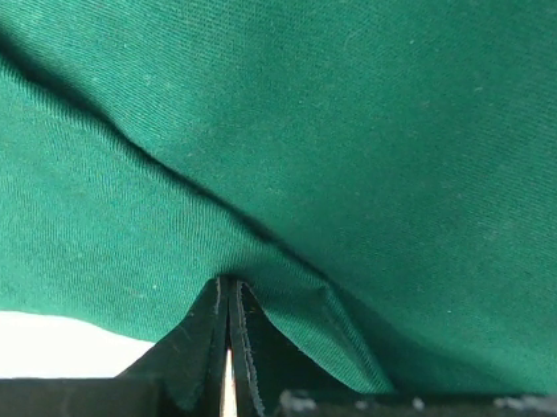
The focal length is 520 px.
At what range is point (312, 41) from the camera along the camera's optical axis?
8.2 cm

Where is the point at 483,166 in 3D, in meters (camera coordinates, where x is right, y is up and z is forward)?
(0.034, 0.007, 0.090)

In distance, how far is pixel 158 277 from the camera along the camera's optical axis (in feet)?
0.483

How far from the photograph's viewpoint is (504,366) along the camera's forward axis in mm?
128

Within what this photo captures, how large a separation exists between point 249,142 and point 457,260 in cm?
4.8

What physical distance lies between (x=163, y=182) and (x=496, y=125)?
0.220ft

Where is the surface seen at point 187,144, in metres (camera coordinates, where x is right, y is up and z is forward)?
(-0.019, 0.013, 0.106)

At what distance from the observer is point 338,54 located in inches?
3.28

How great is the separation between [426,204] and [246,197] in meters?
0.038

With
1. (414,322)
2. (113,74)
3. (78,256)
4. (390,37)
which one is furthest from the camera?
(78,256)

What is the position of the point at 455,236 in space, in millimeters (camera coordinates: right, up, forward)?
(34, -5, 103)

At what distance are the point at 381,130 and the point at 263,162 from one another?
25mm

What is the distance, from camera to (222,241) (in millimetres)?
125

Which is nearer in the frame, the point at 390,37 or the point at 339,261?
the point at 390,37

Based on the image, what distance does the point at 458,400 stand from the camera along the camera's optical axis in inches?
1.34

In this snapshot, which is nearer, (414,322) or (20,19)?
(20,19)

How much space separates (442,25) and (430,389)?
0.056 metres

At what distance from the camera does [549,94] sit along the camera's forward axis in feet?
0.254

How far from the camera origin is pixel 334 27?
80 millimetres

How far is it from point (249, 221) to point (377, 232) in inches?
1.16

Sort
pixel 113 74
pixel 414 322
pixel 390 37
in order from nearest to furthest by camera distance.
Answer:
pixel 390 37
pixel 113 74
pixel 414 322

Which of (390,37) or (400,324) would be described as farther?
(400,324)

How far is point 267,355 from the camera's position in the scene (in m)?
0.088
